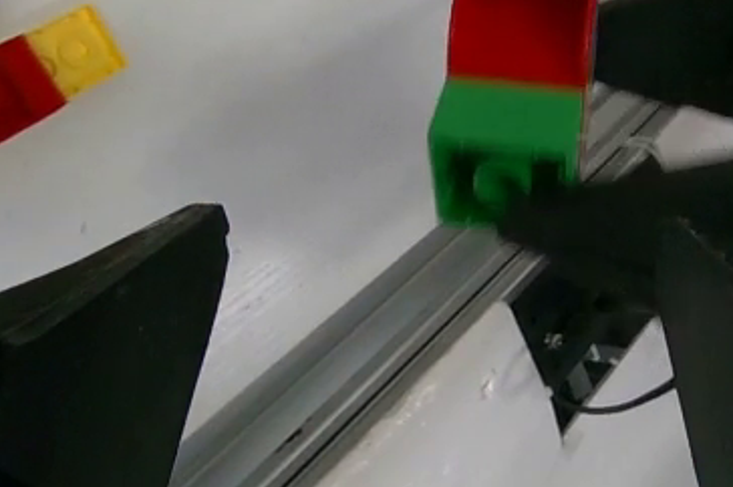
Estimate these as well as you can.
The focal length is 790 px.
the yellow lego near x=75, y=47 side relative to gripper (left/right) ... Left.
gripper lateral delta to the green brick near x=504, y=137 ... 1.4 cm right.
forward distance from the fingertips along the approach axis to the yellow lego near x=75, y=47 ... 15.7 cm.
